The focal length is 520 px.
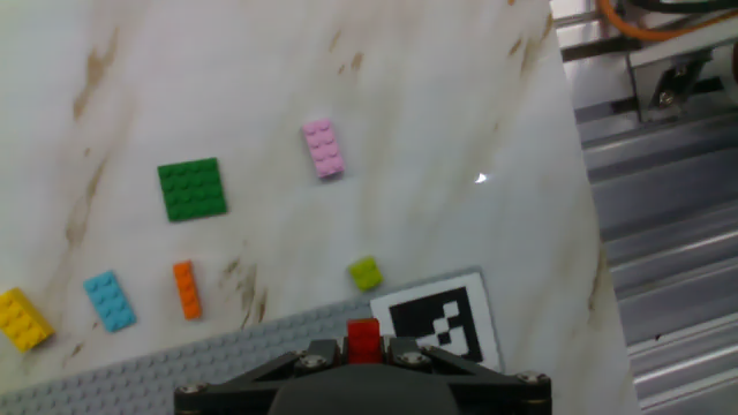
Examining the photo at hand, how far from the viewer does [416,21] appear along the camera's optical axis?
31.3cm

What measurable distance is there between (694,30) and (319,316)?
10.30 inches

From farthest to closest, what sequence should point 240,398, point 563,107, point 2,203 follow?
point 563,107, point 2,203, point 240,398

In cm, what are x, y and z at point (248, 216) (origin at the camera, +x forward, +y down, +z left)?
(30.2, 0.8, 7.2)

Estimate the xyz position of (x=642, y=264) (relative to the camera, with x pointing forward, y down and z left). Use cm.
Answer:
(34.6, 4.1, -17.8)

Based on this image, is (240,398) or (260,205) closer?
(240,398)

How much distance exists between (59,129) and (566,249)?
30.7 centimetres

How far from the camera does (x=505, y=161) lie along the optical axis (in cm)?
32.6

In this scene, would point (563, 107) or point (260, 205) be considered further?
point (563, 107)

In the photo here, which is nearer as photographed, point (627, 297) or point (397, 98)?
point (397, 98)

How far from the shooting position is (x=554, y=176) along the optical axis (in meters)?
0.331

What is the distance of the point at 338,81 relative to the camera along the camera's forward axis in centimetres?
30.7

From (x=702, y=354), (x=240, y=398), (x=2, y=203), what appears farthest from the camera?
(x=702, y=354)

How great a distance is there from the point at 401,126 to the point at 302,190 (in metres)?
0.071

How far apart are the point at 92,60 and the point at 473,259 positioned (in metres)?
0.247

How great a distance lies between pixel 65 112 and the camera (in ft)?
0.934

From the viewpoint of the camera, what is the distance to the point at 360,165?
311 mm

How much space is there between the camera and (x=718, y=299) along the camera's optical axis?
35.7cm

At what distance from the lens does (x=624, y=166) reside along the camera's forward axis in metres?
0.340

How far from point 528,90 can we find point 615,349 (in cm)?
17.9

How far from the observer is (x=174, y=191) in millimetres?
293

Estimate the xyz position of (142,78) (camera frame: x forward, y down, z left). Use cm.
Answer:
(29.0, -6.9, 12.8)

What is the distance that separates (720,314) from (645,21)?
0.204m
